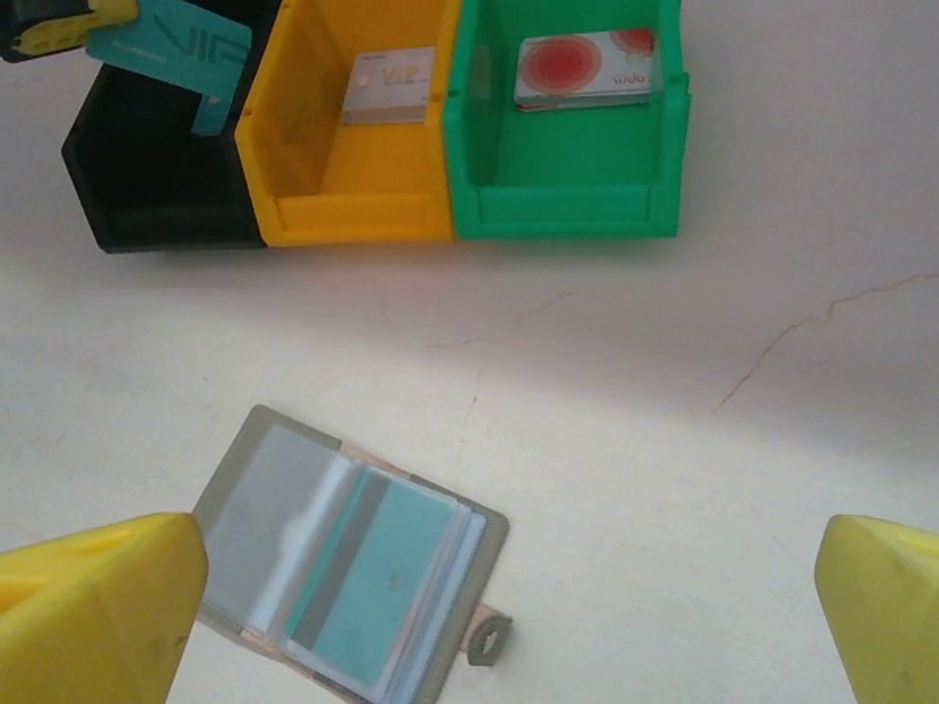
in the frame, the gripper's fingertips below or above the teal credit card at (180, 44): below
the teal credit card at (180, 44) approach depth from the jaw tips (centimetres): 33.4
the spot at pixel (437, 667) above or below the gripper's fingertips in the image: below
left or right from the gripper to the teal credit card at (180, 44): left
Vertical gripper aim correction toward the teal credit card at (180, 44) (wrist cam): up
